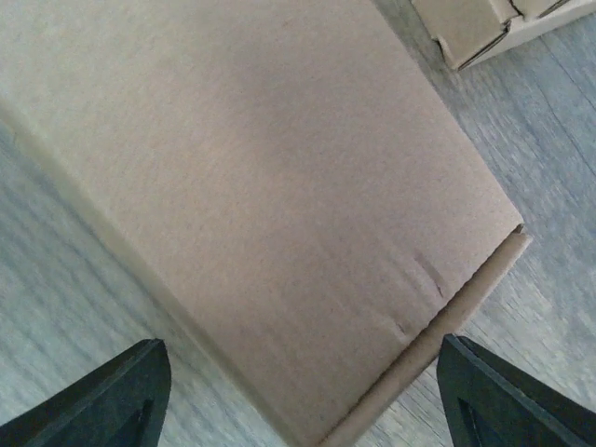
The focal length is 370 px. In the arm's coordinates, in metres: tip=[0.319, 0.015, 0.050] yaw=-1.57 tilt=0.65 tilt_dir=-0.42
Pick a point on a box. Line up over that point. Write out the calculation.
Box: pixel (472, 30)
Spot straight below the gripper: (269, 337)
Offset right in the image ≈ 0.085 m
Offset up in the image ≈ 0.128 m
Image right, in the arm's axes = (cos(yaw), sin(yaw)) = (cos(-1.57), sin(-1.57)) = (0.001, -1.000)
Image up, in the arm's axes = (-sin(yaw), cos(yaw)) = (1.000, 0.001)
Move = offset right × image right + offset up × image up = 0.085 × (0.001, -1.000) + 0.128 × (1.000, 0.001) = (0.128, -0.085) m
New position = tip + move = (0.319, 0.015) + (0.128, -0.085) = (0.447, -0.070) m
Length of the move = √(0.128² + (-0.085)²) = 0.154 m
Lined up before the move (within 0.02 m)? 0.154 ≥ 0.02, so no
